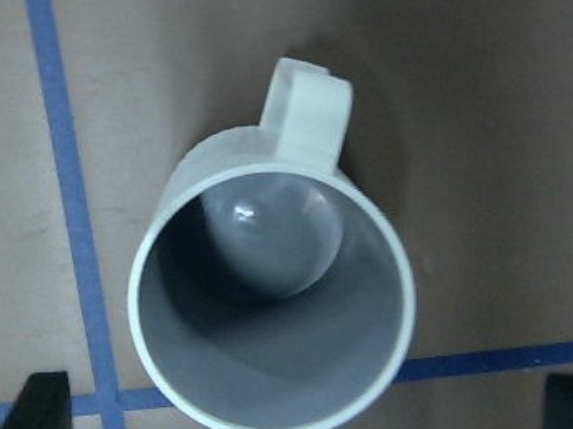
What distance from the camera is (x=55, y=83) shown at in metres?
0.297

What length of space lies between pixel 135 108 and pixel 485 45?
13.9cm

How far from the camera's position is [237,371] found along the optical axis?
271 millimetres

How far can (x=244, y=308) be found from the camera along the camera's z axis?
12.65 inches

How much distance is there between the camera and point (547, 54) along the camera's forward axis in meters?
0.305

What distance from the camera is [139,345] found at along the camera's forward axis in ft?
0.736

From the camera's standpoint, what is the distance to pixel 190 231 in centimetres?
31.6

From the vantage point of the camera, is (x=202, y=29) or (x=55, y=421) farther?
(x=202, y=29)

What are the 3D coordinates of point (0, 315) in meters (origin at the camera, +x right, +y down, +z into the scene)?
(-0.121, 0.043, 0.327)

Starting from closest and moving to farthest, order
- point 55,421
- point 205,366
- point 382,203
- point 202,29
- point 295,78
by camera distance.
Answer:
1. point 55,421
2. point 295,78
3. point 205,366
4. point 202,29
5. point 382,203

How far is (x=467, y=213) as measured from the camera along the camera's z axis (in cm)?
32.4

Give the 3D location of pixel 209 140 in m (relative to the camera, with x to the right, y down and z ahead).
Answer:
(-0.030, -0.029, 0.302)

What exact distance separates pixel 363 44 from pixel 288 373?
0.415 ft

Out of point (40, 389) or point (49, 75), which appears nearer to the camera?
point (40, 389)

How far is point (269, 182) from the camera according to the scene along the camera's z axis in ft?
1.028

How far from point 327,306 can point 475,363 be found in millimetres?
83

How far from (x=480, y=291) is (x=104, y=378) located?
16.4 cm

